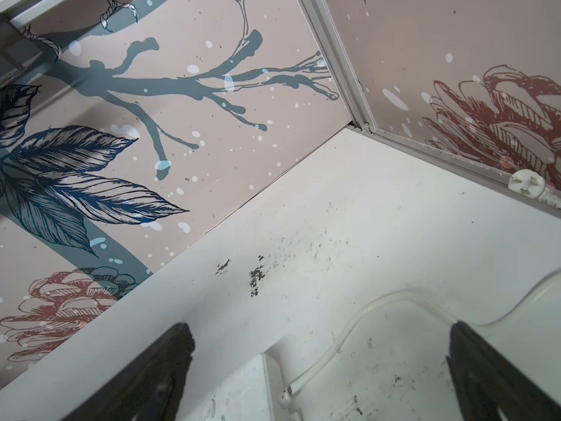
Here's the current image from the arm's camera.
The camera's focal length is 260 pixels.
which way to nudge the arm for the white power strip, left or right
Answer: Left.
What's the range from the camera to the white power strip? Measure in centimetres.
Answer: 21.5cm.
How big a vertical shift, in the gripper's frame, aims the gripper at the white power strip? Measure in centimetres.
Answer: 15.8cm down.
